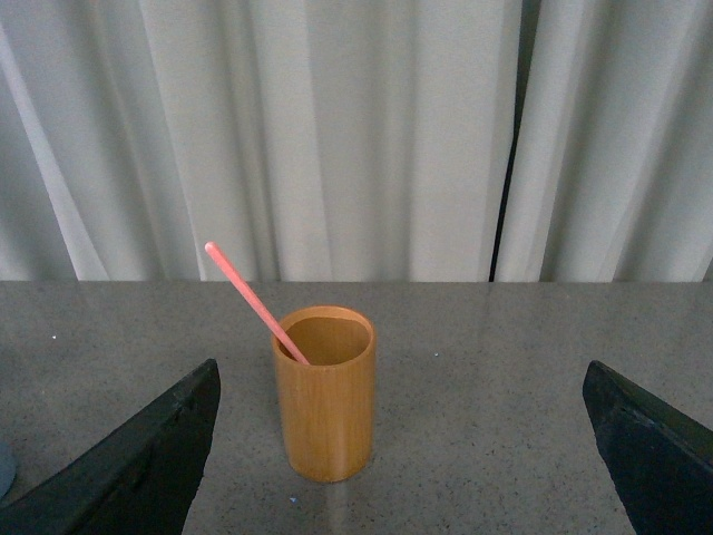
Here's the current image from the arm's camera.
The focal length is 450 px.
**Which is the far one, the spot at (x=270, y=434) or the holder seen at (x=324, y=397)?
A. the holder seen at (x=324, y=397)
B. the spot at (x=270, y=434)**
B.

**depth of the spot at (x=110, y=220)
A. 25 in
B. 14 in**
A.

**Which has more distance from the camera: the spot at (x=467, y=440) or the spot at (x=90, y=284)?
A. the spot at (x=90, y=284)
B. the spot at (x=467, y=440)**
A.

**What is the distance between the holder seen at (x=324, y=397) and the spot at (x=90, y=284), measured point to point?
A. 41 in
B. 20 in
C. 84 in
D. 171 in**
B.

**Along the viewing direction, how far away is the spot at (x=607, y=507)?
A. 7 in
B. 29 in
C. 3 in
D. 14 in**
D.

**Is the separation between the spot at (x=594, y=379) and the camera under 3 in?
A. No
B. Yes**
A.

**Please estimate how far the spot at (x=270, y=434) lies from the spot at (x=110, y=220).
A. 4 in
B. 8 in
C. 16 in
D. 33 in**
C.

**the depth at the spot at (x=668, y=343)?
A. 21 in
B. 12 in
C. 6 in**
A.

